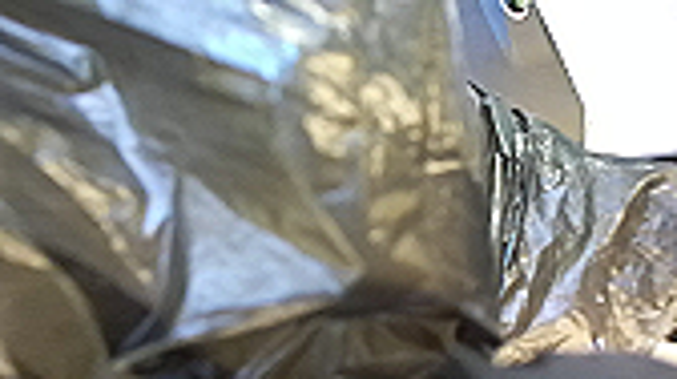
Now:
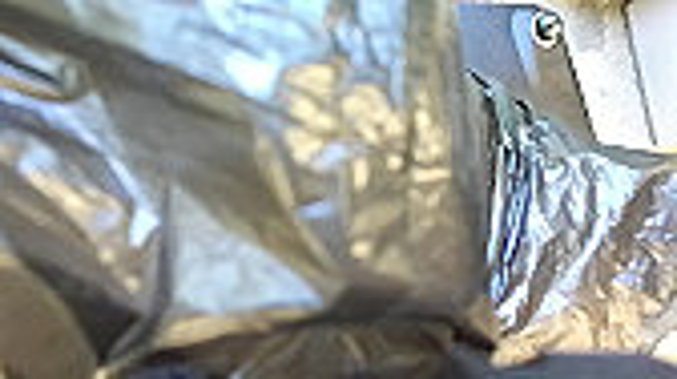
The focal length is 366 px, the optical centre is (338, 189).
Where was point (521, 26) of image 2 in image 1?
[490, 1]
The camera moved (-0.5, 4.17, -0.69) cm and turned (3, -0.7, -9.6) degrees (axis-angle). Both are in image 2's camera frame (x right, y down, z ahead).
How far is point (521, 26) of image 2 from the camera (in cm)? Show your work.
Match in image 1: (490, 1)
Lens distortion: small
Corrected for the turn = (490, 1) rotated by (-3, 0.7, 9.6) degrees = (519, 51)
Shift in y = 51 - 26 = 25 px
Pixels from centre = 51 - 189 = -138 px
Depth = (focal length · move down - pixels from centre · move ahead) / shift = (366 · 4.17 - (-138) · (-0.69)) / 25 = (1526.22 - 95.22) / 25 = 1431 / 25 = 57.2 cm
